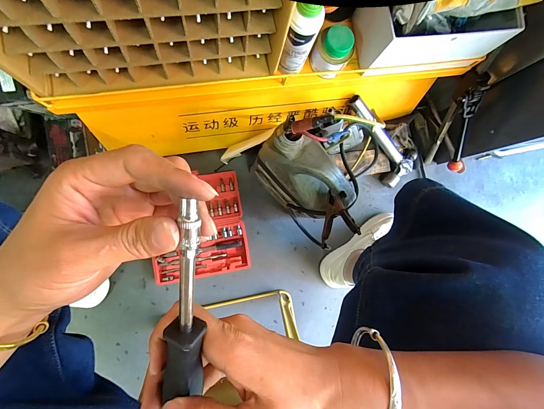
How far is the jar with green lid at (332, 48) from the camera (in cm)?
46.9
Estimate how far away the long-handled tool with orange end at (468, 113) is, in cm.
63.3
